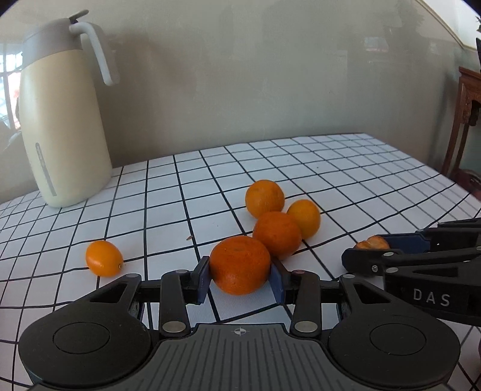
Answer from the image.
<question>Does the whole orange mandarin at (x=239, y=262) measure wider than 70 mm across?
(1) Yes (2) No</question>
<answer>2</answer>
<question>What's the straight distance from the whole orange mandarin at (x=239, y=262) over to the cream thermos jug at (x=60, y=122)?
(1) 135 mm (2) 276 mm</question>
<answer>2</answer>
<question>Let me know the depth of the cream thermos jug at (x=60, y=122).
(1) 330 mm (2) 202 mm</question>
<answer>2</answer>
